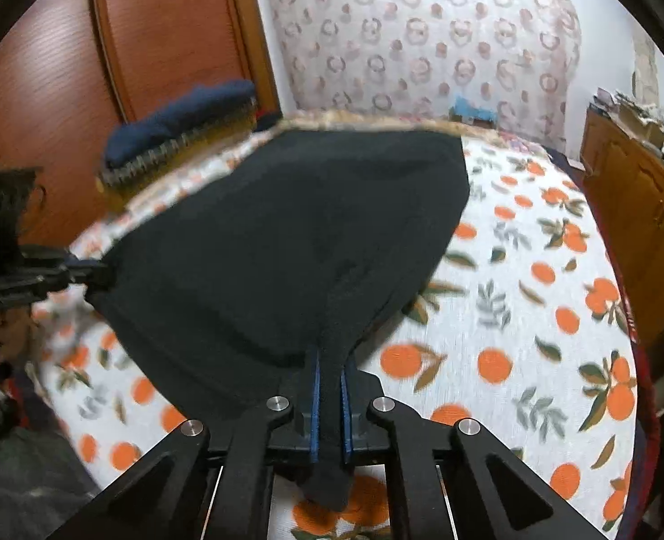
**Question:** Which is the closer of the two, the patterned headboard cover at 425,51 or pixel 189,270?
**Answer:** Pixel 189,270.

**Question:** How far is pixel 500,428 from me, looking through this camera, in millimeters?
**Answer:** 100mm.

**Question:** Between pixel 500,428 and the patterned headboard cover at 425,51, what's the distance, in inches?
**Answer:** 83.3in.

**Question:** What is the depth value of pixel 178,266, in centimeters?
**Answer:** 18.5cm.

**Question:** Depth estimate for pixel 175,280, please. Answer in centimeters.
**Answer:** 17.5cm.

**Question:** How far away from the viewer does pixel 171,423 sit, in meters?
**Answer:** 0.117m.

